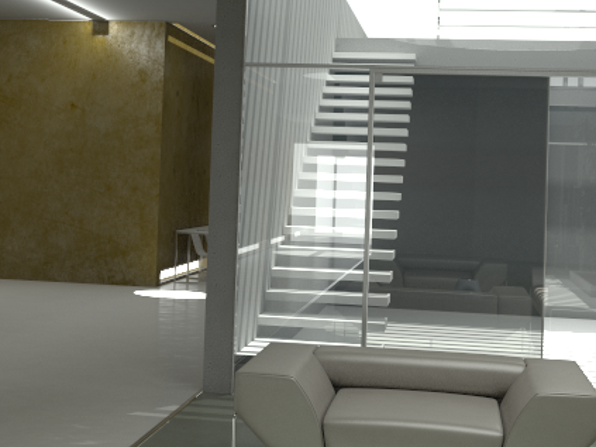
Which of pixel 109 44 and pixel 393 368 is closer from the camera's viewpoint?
pixel 393 368

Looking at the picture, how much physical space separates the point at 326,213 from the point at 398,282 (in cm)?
62

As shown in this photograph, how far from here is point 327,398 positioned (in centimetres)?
567

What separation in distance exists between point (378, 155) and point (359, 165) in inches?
5.5

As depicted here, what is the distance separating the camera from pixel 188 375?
8724mm

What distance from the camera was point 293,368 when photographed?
540 centimetres

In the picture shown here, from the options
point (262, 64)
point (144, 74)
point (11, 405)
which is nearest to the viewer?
point (11, 405)

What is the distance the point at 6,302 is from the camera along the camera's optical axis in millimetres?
12943

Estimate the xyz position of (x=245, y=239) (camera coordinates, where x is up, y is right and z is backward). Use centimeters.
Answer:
(-10, -34, -804)

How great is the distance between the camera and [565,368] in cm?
576

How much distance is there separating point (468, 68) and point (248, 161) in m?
1.50

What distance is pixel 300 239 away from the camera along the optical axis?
315 inches

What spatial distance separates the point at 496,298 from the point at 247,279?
61.4 inches

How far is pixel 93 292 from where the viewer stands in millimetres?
14419

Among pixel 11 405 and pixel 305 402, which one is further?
pixel 11 405

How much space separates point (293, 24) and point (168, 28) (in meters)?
7.79

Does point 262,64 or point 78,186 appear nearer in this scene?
point 262,64

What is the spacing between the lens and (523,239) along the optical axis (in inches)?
307

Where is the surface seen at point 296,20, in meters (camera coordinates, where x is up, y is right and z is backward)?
(1.30, -0.01, -7.96)

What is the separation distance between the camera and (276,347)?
19.8 feet

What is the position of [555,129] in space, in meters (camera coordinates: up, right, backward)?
(0.58, 1.57, -7.75)

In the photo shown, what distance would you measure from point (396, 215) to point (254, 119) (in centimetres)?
109

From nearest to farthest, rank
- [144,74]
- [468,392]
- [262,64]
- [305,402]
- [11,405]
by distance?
[305,402] < [468,392] < [11,405] < [262,64] < [144,74]
